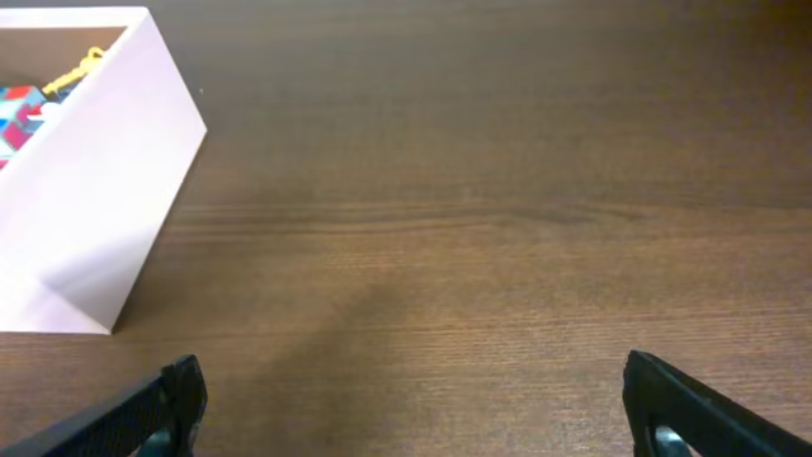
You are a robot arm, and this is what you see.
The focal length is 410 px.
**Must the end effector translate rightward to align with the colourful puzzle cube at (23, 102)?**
Nope

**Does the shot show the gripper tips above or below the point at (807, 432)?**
The gripper tips appear above the point at (807, 432) in the shot.

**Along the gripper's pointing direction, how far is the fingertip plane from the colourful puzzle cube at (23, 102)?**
That'd be 22.7 centimetres.

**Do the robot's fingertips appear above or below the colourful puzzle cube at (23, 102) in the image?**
The robot's fingertips appear below the colourful puzzle cube at (23, 102) in the image.

